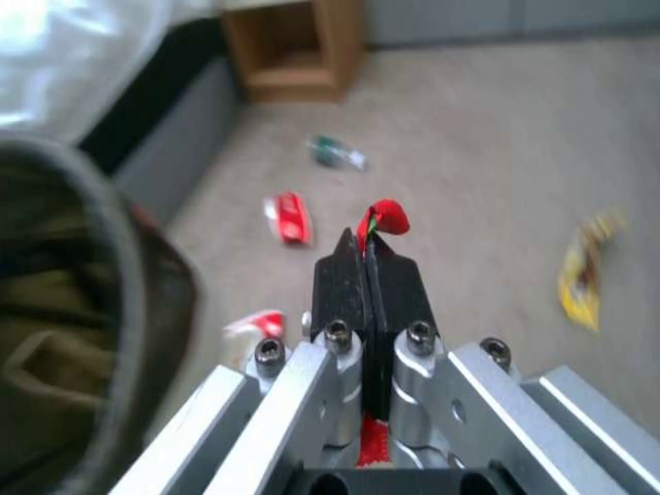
Give me the range from the camera to the spot at (354, 80). (Unit: mm)
1305 mm
What depth would a depth sensor at the camera report for the spot at (78, 104), in mm?
756 mm
The spot at (448, 329) is how far from the camera, in mm?
650 mm
Which is the far one, the spot at (434, 83) or the spot at (621, 297)?
the spot at (434, 83)
distance camera the spot at (550, 205)
(Unit: mm)
753 mm
